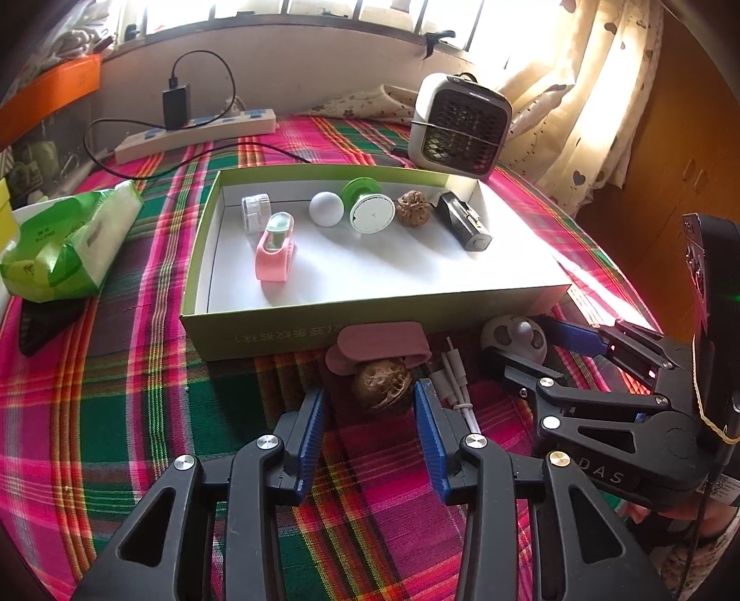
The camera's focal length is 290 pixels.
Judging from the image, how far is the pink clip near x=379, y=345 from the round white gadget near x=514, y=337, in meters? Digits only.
0.081
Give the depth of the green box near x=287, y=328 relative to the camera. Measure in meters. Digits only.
0.119
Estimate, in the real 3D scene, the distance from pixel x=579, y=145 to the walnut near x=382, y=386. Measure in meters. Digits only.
0.970
